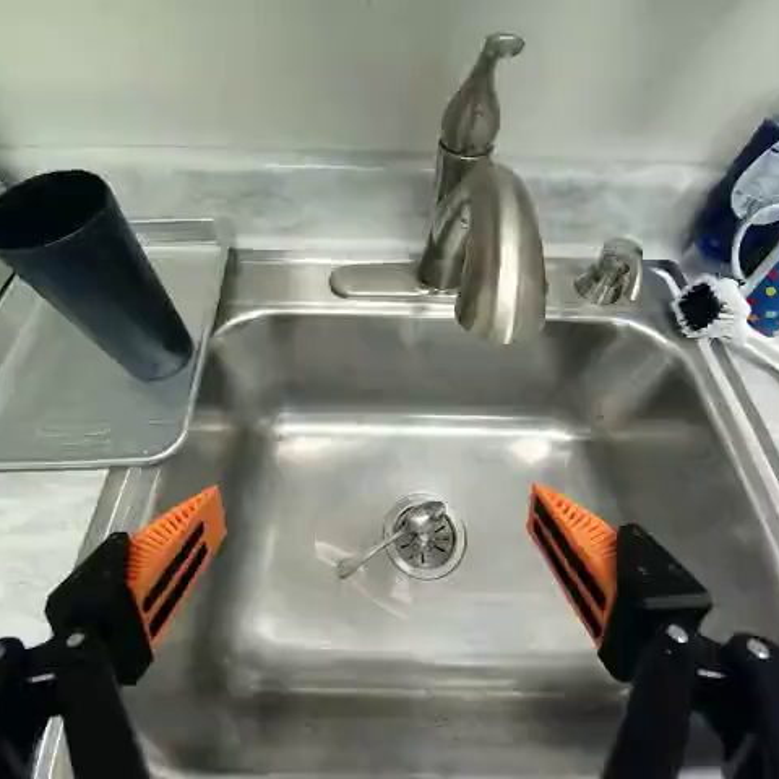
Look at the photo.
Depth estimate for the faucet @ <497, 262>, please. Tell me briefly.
20.3 cm from the camera.
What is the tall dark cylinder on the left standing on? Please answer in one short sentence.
It is standing on a flat grey tray beside the sink.
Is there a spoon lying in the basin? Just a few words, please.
Yes, there is.
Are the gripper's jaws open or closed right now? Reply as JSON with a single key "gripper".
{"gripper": "open"}
